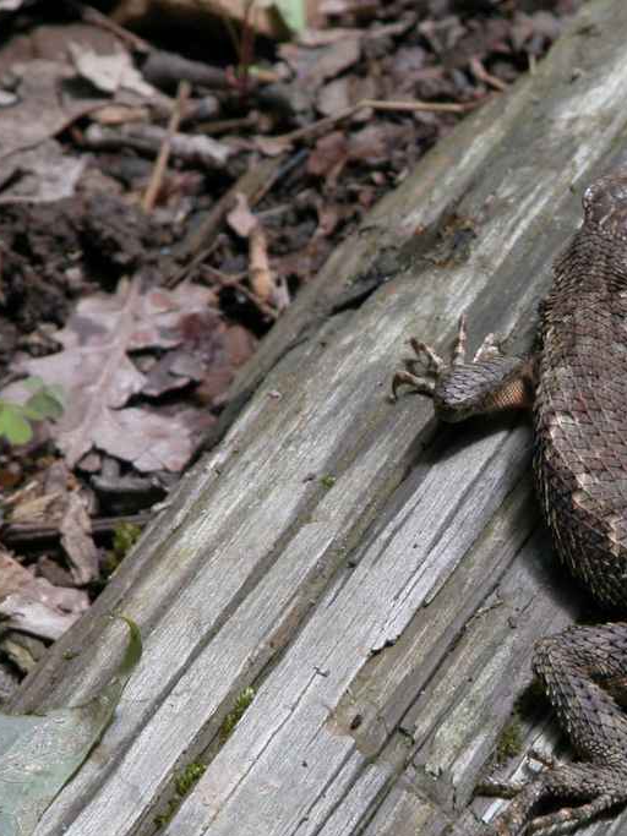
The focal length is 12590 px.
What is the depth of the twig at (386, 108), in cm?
136.6
